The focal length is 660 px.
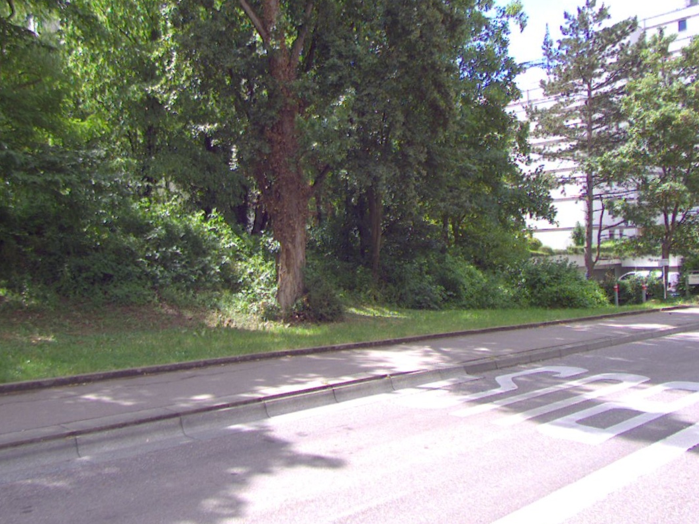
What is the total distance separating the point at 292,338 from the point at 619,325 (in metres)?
7.68

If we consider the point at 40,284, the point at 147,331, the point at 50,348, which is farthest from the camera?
the point at 40,284

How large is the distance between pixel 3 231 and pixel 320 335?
8.00 metres

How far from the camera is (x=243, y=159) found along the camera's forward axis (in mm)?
13235

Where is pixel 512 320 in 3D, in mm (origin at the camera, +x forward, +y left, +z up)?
(14158, -3275, -1162)

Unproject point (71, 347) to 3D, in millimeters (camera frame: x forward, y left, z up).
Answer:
(8658, 3831, -1148)

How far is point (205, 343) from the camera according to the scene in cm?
949

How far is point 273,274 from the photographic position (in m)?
15.2

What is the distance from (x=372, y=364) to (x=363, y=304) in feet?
30.7

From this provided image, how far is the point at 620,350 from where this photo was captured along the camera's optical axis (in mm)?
11797

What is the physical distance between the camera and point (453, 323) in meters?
13.2

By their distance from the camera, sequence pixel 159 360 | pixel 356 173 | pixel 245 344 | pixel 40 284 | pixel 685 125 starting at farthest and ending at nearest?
pixel 685 125 → pixel 356 173 → pixel 40 284 → pixel 245 344 → pixel 159 360

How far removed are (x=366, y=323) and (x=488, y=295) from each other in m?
10.3

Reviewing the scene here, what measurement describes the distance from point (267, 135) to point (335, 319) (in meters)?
3.85

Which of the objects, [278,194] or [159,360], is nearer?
[159,360]

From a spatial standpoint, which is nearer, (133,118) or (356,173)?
(356,173)

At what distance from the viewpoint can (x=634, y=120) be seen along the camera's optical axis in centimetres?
2646

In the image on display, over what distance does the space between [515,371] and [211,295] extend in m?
7.09

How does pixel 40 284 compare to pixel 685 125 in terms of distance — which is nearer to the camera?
pixel 40 284

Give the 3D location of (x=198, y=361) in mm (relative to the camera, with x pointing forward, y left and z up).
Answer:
(8153, 1914, -1217)

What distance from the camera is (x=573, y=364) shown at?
9.91 m

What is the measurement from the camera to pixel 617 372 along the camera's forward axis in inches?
370

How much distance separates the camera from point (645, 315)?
57.2 ft
